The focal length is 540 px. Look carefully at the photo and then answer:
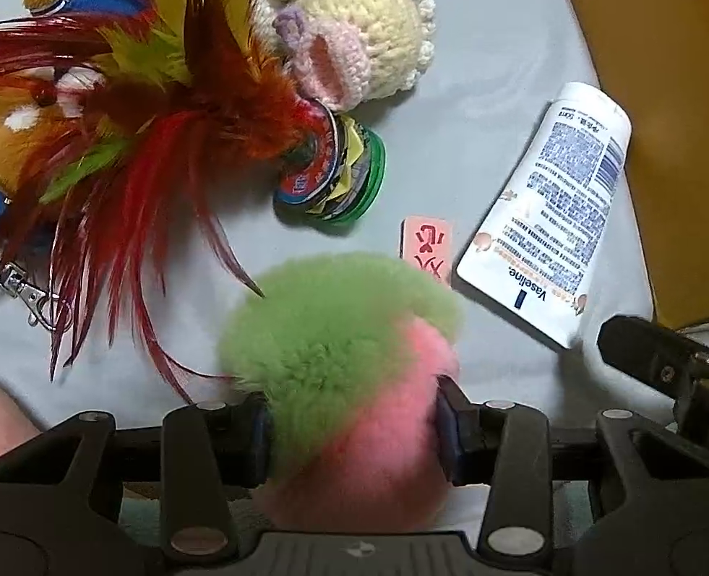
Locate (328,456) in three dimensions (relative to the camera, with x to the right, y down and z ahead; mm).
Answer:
(-6, 41, 125)

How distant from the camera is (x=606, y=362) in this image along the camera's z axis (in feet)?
0.576

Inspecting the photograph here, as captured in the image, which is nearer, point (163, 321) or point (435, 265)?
point (163, 321)

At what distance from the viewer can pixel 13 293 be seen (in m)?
0.157

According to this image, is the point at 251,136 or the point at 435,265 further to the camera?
the point at 435,265

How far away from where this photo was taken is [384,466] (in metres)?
0.124

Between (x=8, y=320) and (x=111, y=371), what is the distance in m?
0.043

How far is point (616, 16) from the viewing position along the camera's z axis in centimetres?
21.4

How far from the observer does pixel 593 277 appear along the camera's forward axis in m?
0.198

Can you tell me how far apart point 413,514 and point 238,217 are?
11.2 cm

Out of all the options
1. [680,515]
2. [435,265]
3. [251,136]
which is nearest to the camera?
[680,515]

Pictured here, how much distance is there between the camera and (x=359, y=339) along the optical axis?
0.442 feet

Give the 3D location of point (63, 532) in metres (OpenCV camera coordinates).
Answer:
(-0.038, 0.033, 0.058)

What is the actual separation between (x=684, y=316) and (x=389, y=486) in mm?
145

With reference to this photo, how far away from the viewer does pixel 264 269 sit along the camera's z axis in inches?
6.96

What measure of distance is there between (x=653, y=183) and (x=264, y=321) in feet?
0.572

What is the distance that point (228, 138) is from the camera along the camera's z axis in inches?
5.55

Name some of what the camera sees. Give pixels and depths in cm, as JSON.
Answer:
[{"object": "pink tag", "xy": [429, 243], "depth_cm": 19.2}, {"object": "feather toy", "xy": [155, 84], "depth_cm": 12.0}, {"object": "crocheted bunny", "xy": [357, 11], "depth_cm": 15.6}]
